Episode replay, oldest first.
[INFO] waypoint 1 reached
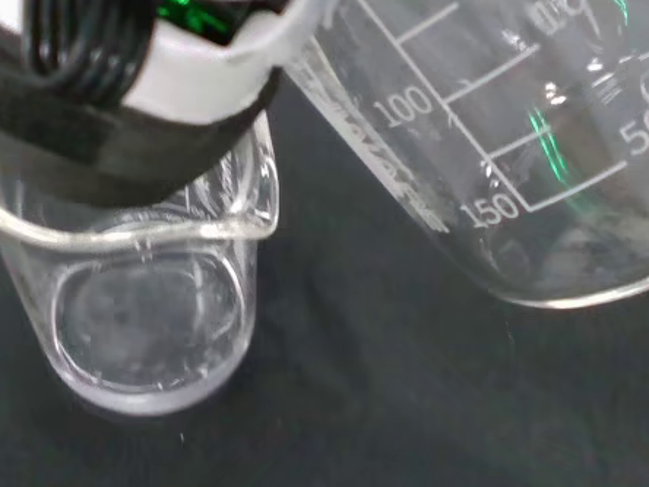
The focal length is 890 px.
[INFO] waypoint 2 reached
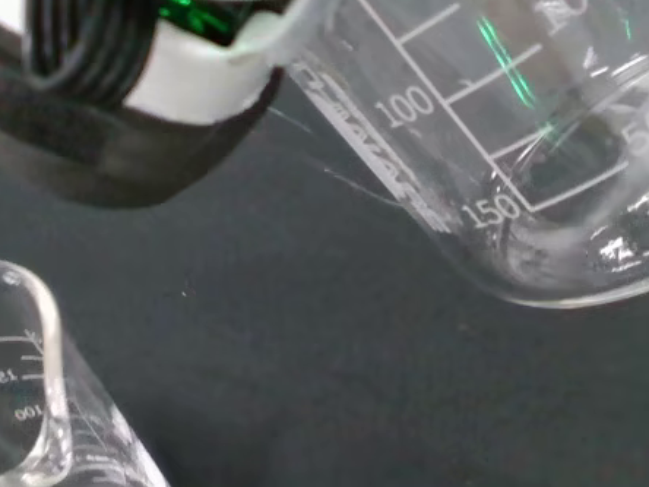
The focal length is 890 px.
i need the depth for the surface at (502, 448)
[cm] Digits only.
26.2
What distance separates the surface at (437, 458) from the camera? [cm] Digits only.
26.3
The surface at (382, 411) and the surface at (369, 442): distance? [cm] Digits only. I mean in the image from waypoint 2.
1.1
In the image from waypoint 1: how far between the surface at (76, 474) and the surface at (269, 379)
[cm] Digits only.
6.1
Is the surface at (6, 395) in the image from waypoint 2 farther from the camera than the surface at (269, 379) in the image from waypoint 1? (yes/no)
Yes
